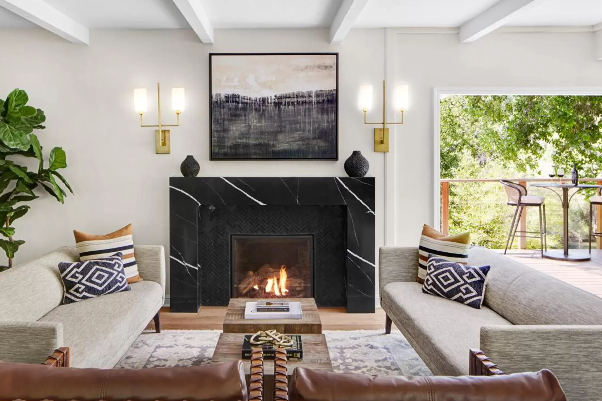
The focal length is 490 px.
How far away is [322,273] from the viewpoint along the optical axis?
14.5ft

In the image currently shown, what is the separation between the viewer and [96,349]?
234 centimetres

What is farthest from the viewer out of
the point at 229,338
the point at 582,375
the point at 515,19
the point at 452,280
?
the point at 515,19

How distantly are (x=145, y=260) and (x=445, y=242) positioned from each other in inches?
86.1

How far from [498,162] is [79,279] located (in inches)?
297

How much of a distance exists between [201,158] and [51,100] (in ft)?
4.61

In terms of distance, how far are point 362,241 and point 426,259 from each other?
81 centimetres

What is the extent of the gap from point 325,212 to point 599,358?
8.68 ft

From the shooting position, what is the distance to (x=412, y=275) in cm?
364

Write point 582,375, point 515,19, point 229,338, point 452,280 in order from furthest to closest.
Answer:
1. point 515,19
2. point 452,280
3. point 229,338
4. point 582,375

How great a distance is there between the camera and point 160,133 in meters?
4.16

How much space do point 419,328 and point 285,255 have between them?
192cm

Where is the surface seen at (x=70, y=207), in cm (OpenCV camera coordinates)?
(-203, 6, 421)

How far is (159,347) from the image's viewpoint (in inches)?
132

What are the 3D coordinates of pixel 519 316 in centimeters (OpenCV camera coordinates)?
(118, 63, 276)

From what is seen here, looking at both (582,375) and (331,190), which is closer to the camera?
(582,375)

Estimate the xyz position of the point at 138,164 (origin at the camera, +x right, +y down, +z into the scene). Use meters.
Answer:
(-1.43, -0.32, 4.22)

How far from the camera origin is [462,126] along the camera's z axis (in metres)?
9.06

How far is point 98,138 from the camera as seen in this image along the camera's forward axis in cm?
419

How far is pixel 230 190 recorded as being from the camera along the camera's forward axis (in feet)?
13.6

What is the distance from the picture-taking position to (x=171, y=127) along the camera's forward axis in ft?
13.9

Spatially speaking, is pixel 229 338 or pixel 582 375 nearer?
pixel 582 375
